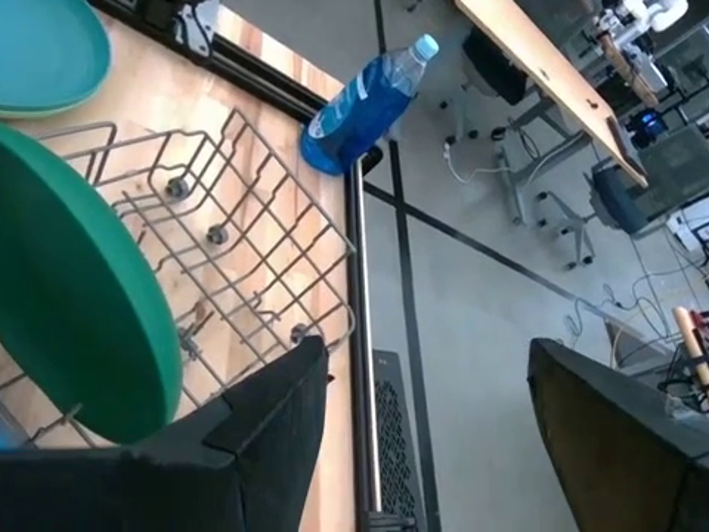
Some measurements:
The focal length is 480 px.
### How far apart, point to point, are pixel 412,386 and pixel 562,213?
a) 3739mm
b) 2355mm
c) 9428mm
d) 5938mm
b

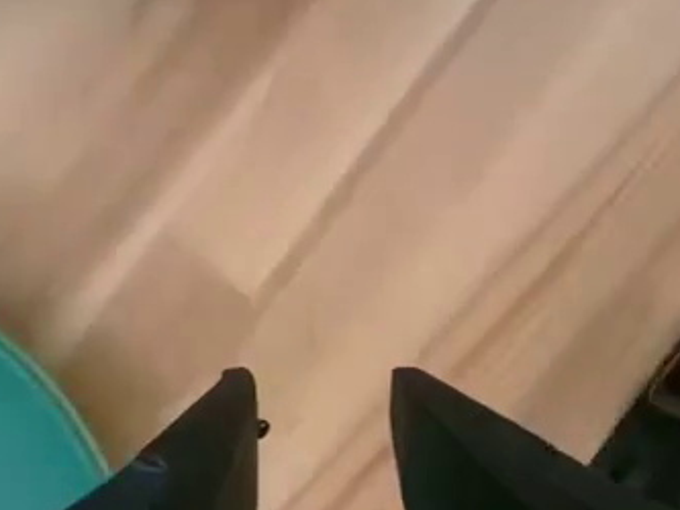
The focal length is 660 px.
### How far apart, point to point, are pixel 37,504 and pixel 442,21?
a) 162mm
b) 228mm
b

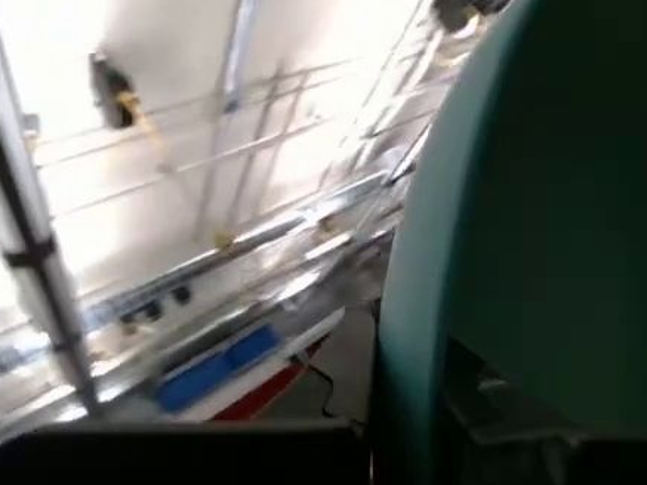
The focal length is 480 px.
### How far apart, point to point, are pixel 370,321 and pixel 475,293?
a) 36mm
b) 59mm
b

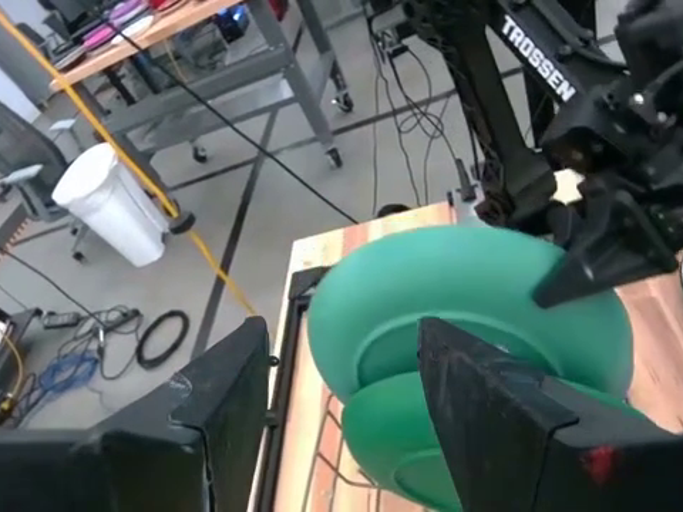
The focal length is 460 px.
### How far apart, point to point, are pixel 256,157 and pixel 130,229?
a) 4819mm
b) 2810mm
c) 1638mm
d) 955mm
d

